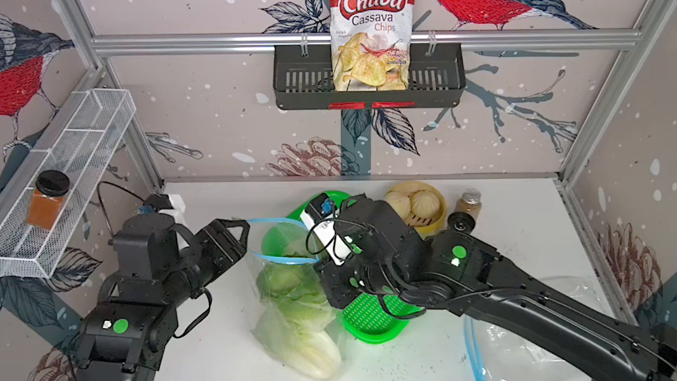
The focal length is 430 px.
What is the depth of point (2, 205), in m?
0.696
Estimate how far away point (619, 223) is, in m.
1.058
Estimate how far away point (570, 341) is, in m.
0.431
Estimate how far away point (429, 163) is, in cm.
125.4
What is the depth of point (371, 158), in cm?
124.8
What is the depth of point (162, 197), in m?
0.620
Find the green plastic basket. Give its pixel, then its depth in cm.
(369, 318), 95.4 cm
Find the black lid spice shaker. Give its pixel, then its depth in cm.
(458, 222), 98.2 cm
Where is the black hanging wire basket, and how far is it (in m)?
(303, 75), 0.967 m
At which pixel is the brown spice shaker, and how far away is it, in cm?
(470, 202), 104.2 cm
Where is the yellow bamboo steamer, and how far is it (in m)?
(424, 225), 1.097 m
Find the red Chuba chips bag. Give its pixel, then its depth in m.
(370, 5), 0.867 m
